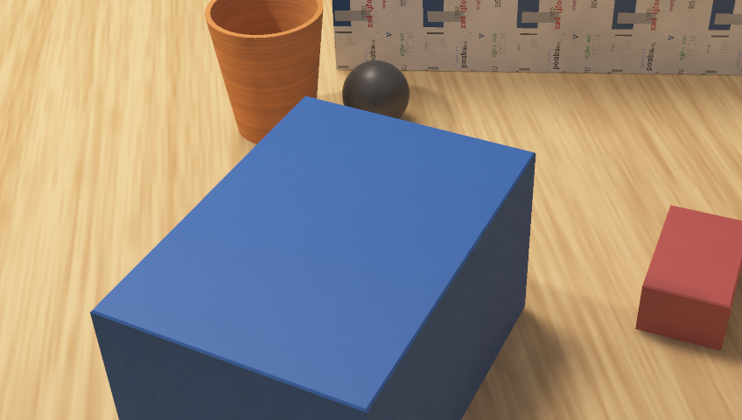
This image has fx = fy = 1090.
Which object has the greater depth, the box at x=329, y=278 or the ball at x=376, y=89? The ball
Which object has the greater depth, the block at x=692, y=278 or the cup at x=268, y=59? The cup
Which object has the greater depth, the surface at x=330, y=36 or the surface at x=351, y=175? The surface at x=330, y=36
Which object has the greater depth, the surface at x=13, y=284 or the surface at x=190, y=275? The surface at x=13, y=284
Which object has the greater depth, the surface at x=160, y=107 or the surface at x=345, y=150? The surface at x=160, y=107
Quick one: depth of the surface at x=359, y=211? 43.8 cm
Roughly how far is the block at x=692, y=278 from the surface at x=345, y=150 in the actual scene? 16.8 cm
